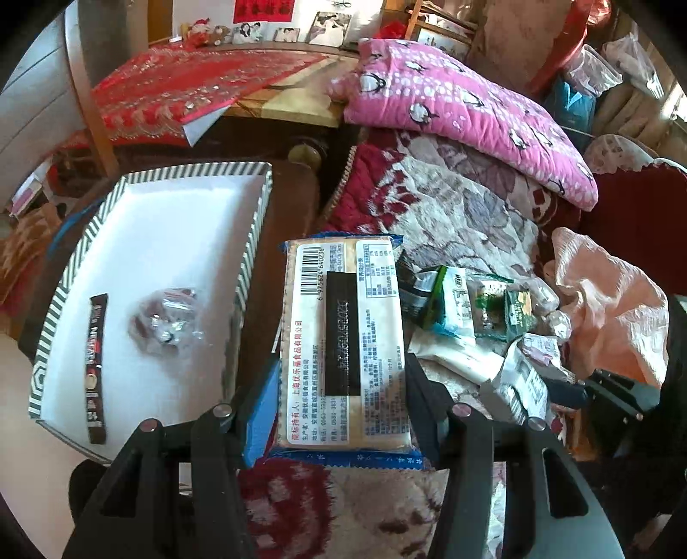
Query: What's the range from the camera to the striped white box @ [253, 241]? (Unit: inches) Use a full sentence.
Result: The distance from the camera to the striped white box @ [253, 241] is 9.2 in.
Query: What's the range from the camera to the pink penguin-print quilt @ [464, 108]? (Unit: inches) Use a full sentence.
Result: The distance from the camera to the pink penguin-print quilt @ [464, 108] is 13.4 in.
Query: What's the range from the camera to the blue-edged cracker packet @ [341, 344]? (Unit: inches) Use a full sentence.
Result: The distance from the camera to the blue-edged cracker packet @ [341, 344] is 4.4 in.
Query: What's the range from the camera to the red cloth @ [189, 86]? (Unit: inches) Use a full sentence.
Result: The distance from the camera to the red cloth @ [189, 86] is 19.3 in.
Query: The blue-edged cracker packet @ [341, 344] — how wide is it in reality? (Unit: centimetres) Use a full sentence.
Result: The true width of the blue-edged cracker packet @ [341, 344] is 5.4 cm.
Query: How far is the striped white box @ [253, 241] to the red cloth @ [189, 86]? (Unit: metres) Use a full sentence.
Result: In the real scene, the striped white box @ [253, 241] and the red cloth @ [189, 86] are separated by 0.692 m, point to point.
